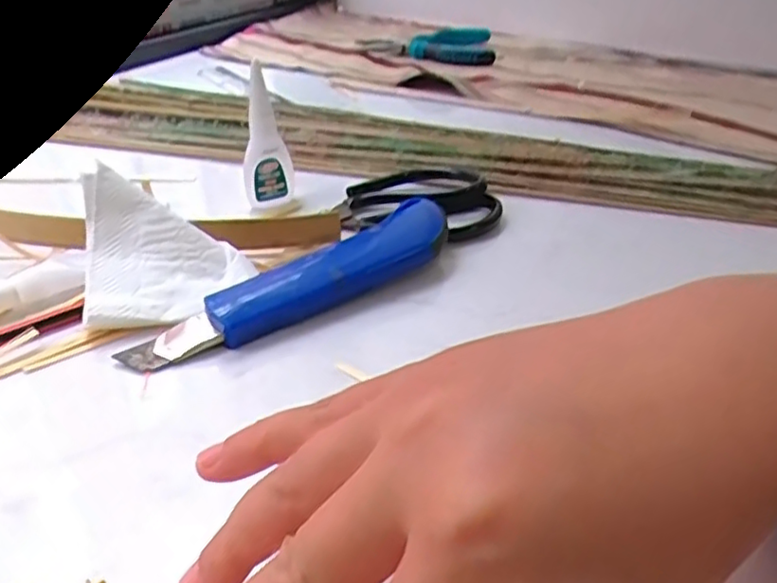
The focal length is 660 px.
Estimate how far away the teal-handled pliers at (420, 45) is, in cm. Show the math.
Edge pixels: (362, 47), (491, 47)
True span across the view ≈ 13.5 cm
Span in the image = 491 - 362 = 129 px
Distance from the camera = focal length * true span / span in the image = 660 * 13.5 / 129 = 69.1 cm
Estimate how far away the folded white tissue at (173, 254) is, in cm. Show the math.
Edge pixels: (86, 271), (258, 271)
True span across the view ≈ 8.3 cm
Span in the image = 258 - 86 = 172 px
Distance from the camera = focal length * true span / span in the image = 660 * 8.3 / 172 = 31.8 cm
